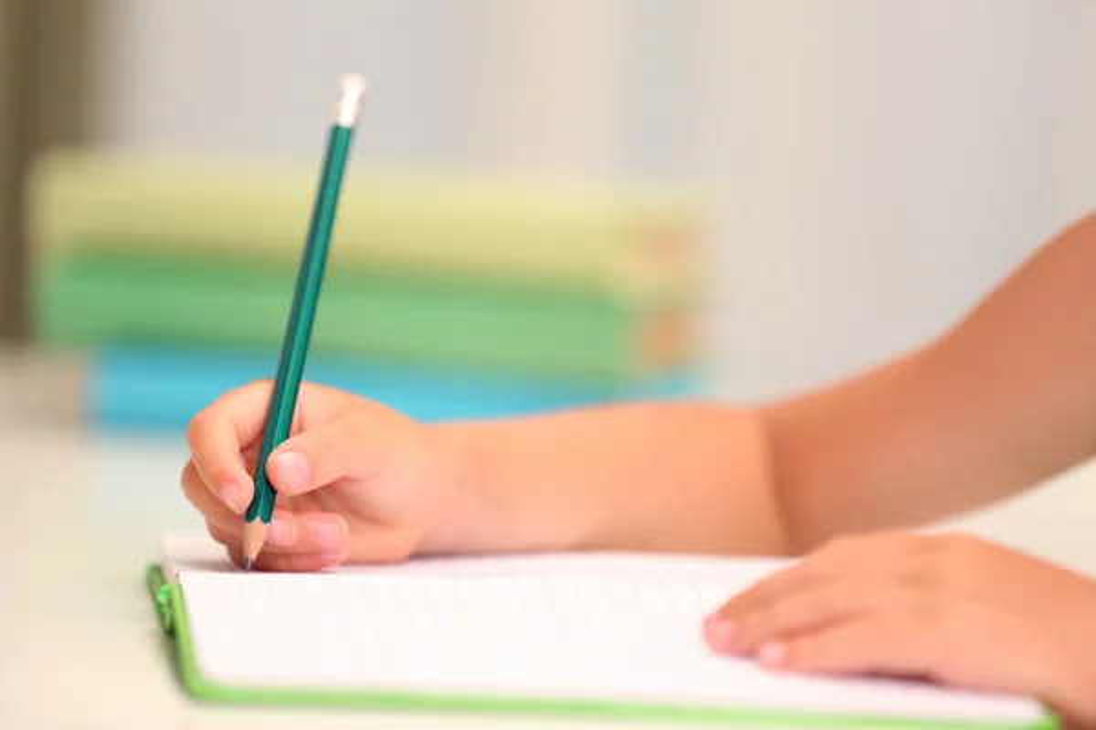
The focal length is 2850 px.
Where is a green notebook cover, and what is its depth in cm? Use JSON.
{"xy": [424, 701], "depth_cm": 74.3}
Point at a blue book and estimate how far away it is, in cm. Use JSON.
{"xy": [389, 384], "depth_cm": 137.1}
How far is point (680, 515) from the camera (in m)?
0.96
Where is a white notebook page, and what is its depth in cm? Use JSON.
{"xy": [525, 636], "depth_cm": 78.3}
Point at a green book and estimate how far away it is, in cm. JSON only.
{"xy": [373, 221], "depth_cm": 137.3}
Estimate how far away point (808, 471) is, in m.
0.97
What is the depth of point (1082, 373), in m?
0.93
